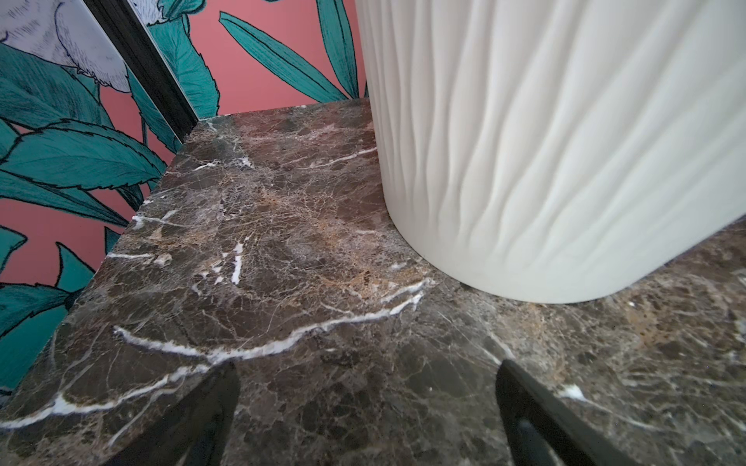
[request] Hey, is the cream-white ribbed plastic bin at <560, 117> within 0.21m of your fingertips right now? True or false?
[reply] True
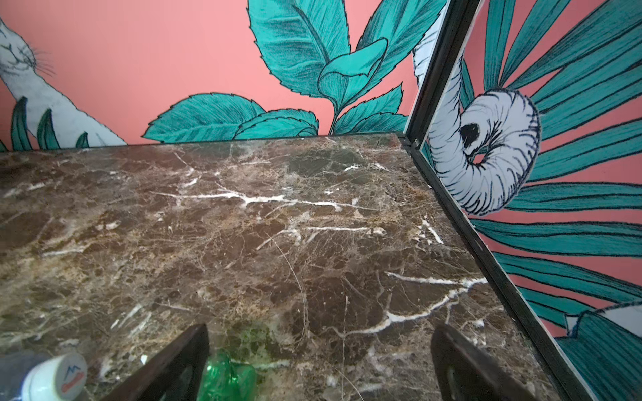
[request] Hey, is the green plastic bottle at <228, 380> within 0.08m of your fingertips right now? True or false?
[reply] False
